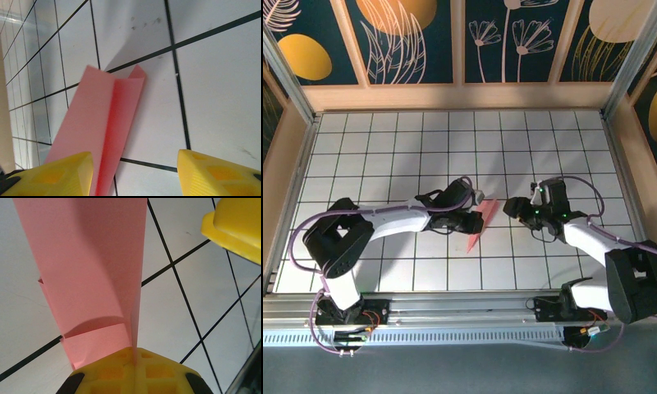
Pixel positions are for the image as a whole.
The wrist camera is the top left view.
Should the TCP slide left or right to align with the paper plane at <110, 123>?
left
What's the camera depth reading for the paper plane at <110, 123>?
around 7.2 inches
